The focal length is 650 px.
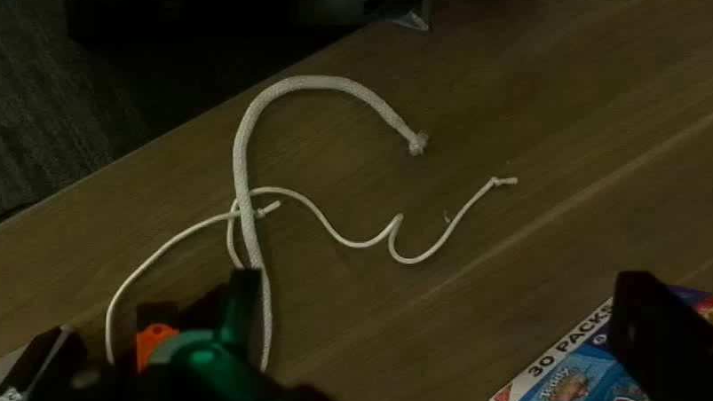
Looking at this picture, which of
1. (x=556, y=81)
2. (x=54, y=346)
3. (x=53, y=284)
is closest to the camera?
(x=54, y=346)

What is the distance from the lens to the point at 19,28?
1244mm

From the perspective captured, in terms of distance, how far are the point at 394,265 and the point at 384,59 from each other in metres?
0.226

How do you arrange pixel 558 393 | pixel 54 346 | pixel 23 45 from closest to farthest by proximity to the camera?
1. pixel 54 346
2. pixel 558 393
3. pixel 23 45

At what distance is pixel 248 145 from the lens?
0.676m

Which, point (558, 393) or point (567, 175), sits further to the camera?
point (567, 175)

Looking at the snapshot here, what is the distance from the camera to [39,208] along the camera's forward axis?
0.632m

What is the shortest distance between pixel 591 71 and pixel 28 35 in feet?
3.440

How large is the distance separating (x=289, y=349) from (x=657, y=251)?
46.4cm

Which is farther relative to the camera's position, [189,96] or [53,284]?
[189,96]

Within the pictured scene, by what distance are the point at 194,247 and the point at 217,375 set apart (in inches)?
22.92

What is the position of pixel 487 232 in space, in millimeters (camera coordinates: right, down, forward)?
(148, 37, 756)

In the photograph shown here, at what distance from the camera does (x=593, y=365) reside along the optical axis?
71.0cm

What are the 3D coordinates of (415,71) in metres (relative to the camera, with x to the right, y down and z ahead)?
(0.063, -0.141, 0.717)

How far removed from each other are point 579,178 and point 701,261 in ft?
0.662

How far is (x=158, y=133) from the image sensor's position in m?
1.329

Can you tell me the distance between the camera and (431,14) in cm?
71.6

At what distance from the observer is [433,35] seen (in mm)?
719

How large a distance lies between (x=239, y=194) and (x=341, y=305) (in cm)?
16.9

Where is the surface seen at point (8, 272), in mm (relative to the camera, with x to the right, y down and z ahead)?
(-347, 72, 629)

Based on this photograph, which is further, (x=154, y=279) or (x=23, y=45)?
(x=23, y=45)

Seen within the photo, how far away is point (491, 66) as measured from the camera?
740mm

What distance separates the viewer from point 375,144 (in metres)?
0.711
